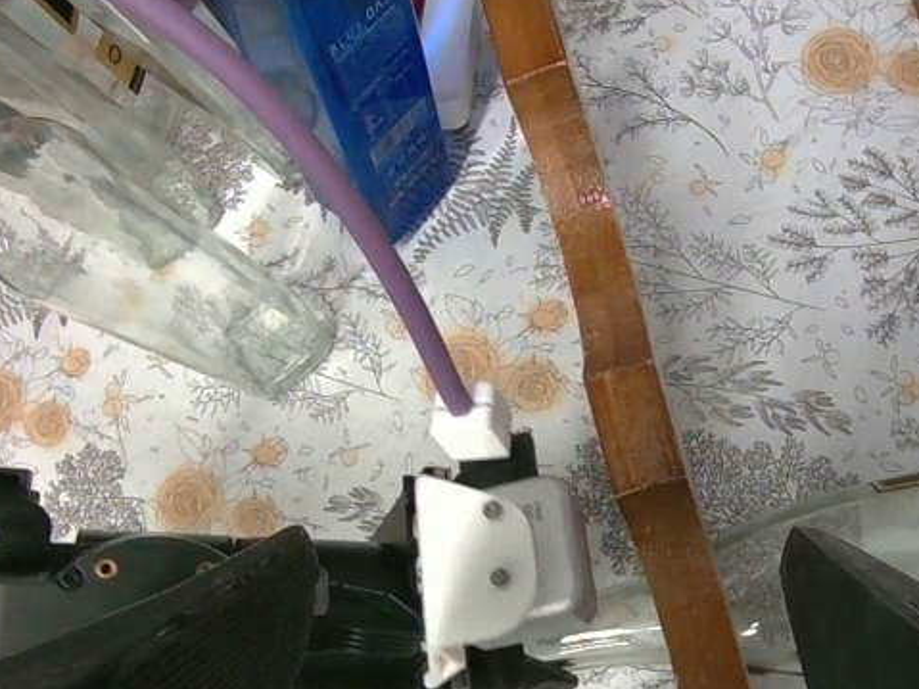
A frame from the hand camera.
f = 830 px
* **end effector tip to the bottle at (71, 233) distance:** 28 centimetres.
